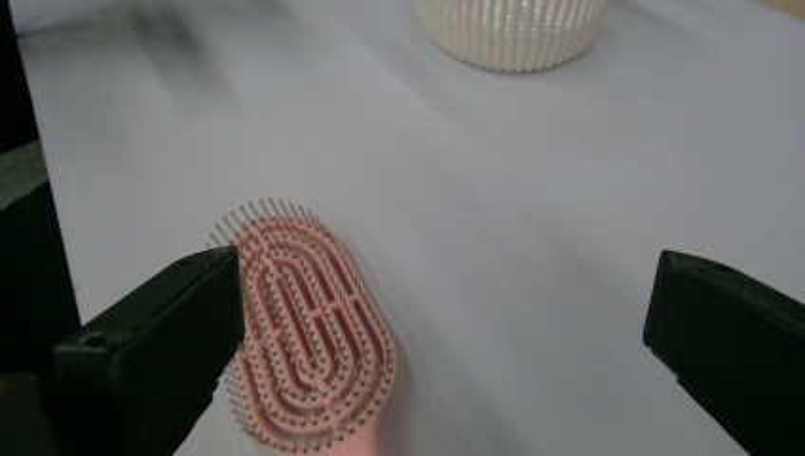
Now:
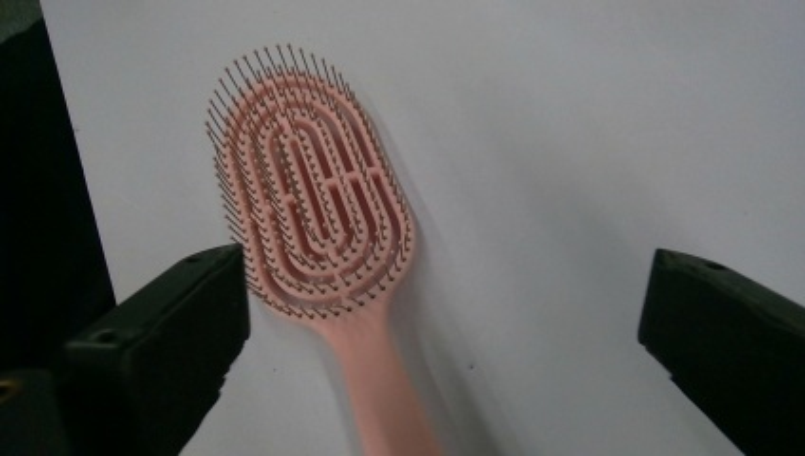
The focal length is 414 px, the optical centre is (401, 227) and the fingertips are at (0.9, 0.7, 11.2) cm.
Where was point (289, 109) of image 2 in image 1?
[272, 250]
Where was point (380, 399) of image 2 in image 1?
out of view
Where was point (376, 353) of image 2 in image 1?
out of view
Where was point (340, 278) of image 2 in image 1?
[330, 409]
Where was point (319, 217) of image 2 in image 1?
[307, 349]
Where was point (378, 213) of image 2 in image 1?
[361, 339]
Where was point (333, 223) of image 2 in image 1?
[319, 353]
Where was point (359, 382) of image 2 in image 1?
out of view
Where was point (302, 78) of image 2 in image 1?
[283, 223]
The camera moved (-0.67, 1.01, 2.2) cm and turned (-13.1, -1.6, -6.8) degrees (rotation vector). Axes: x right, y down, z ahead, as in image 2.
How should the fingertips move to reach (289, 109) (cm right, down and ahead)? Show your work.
Match in image 1: (272, 250)
Lens distortion: small
Without the rotation = (272, 250) rotated by (13.1, 1.6, 6.8) degrees = (286, 140)
Shift in y = 140 - 109 = 31 px
Pixels from centre = 140 - 227 = -87 px
Depth = (focal length * move down - pixels from centre * move ahead) / shift = (414 * 1.01 - (-87) * 2.2) / 31 = (418.14 - (-191.4)) / 31 = 609.54 / 31 = 19.7 cm
Right of the camera = (x - centre x) * depth / focal length = (289 - 401) * 19.7 / 414 = -5.3 cm
Down from the camera = (y - centre y) * depth / focal length = (109 - 227) * 19.7 / 414 = -5.6 cm
From the fingertips = (right, down, depth) - fingertips = (-5.3, -5.6, 19.7) - (0.9, 0.7, 11.2) = (-6.2, -6.3, 8.5) cm
Would closing now pinch that exact spot? no
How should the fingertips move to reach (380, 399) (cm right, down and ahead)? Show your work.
Match in image 1: out of view, so can't triangulate
Depth: about 13.8 cm
Right of the camera = (x - centre x) * depth / focal length = (380 - 401) * 13.8 / 414 = -0.7 cm
Down from the camera = (y - centre y) * depth / focal length = (399 - 227) * 13.8 / 414 = 5.7 cm
From the fingertips = (right, down, depth) - fingertips = (-0.7, 5.7, 13.8) - (0.9, 0.7, 11.2) = (-1.6, 5.0, 2.6) cm
Would closing now pinch that exact spot? no
